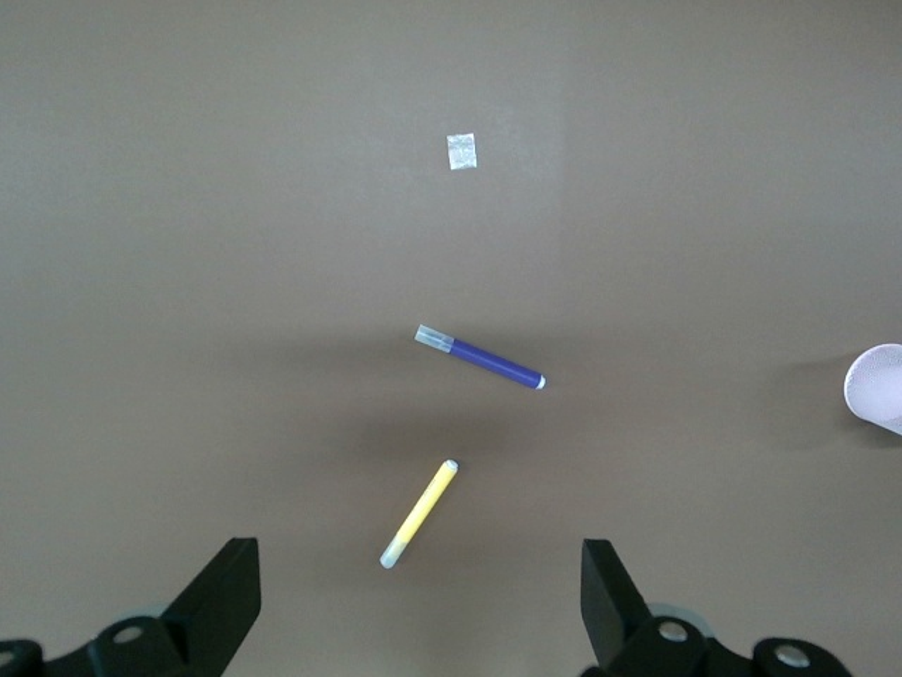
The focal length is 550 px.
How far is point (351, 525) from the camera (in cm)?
56.4
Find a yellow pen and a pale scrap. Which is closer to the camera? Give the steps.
Yellow pen: pixel (419, 512), depth ≈ 55.0 cm
Pale scrap: pixel (461, 151), depth ≈ 49.1 cm
Compare the depths: 49.1 < 55.0
Closer to the camera: pale scrap
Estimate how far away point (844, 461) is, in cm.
56.4
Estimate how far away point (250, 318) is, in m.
0.517
